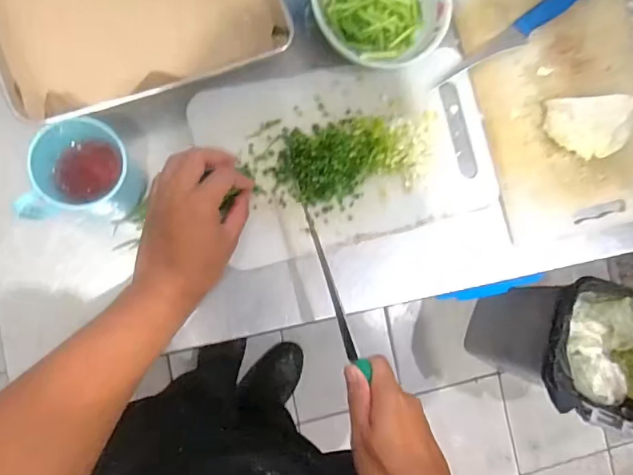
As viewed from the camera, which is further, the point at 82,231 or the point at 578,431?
the point at 578,431

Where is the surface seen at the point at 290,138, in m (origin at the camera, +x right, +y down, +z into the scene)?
(-0.028, -0.107, 0.556)

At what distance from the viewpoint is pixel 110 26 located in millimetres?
548

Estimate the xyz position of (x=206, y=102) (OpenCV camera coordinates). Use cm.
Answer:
(-11.9, -14.6, 55.2)

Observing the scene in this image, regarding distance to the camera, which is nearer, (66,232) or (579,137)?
(66,232)

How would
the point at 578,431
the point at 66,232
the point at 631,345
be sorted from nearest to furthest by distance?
the point at 66,232 → the point at 631,345 → the point at 578,431

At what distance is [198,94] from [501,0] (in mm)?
375

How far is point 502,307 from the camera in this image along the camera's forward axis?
4.717ft

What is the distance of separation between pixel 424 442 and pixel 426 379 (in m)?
1.014

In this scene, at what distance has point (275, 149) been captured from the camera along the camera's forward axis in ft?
1.820

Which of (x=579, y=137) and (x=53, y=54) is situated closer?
(x=53, y=54)

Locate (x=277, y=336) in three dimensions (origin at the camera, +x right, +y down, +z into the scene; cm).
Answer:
(-10.3, 26.1, 134.2)

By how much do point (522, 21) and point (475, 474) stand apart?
122.6 centimetres

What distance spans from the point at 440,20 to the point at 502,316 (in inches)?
42.38

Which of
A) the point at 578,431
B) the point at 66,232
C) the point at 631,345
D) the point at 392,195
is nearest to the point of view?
the point at 66,232

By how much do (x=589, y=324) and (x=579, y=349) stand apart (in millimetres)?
66

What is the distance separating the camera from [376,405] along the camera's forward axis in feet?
1.551

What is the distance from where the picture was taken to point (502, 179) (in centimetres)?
58.7

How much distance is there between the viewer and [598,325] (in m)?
1.168

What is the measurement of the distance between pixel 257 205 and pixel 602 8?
489mm

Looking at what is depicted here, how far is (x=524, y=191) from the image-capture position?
59.9 cm

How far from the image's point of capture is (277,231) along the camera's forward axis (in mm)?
551

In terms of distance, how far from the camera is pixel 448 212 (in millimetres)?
583
